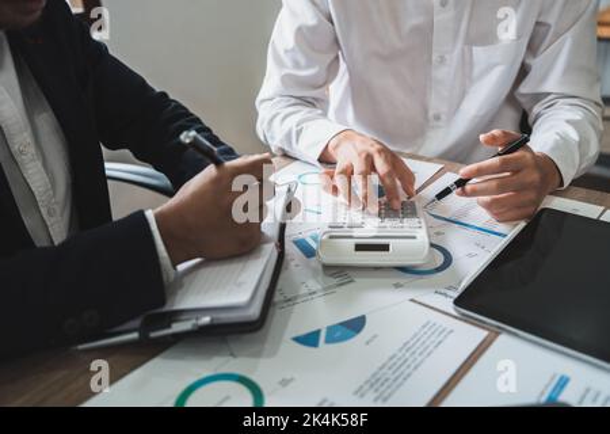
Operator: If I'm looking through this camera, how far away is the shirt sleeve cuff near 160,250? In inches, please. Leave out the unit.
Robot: 24
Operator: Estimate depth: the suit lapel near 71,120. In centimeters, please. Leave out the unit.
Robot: 78
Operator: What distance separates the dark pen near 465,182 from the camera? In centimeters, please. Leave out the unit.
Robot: 76
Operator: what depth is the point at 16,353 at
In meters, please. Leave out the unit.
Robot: 0.57
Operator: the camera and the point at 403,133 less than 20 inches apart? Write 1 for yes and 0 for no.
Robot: 0
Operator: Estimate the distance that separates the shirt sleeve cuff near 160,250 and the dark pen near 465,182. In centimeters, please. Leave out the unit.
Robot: 34
